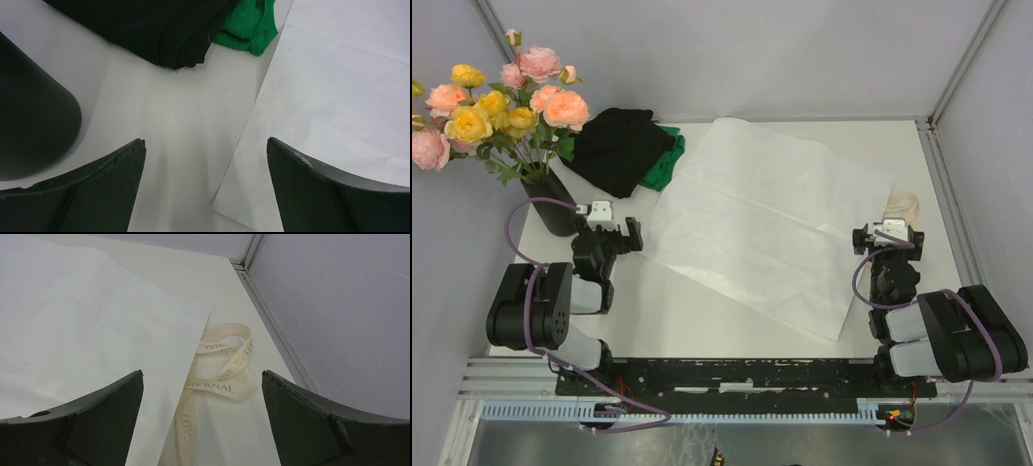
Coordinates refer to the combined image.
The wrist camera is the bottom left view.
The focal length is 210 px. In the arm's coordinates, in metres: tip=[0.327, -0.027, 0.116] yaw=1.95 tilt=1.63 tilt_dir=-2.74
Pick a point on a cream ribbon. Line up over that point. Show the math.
Cream ribbon: at (238, 361)
Where the gripper would land: (178, 430)
Gap right in the image ≈ 0.076 m
Gap up in the image ≈ 0.101 m
Image right, in the arm's axes = (cos(yaw), sin(yaw)) = (cos(1.95), sin(1.95)) = (-0.370, 0.929)
Image up, in the arm's axes = (-sin(yaw), cos(yaw)) = (-0.929, -0.370)
Move = gap right × image right + gap up × image up = 0.076 × (-0.370, 0.929) + 0.101 × (-0.929, -0.370) = (-0.122, 0.033) m
Target = tip + move = (0.327, -0.027) + (-0.122, 0.033) = (0.205, 0.006) m
Distance to move = √((-0.122)² + 0.033²) = 0.126 m
Lined up before moving (within 0.02 m)? 0.126 ≥ 0.02, so no
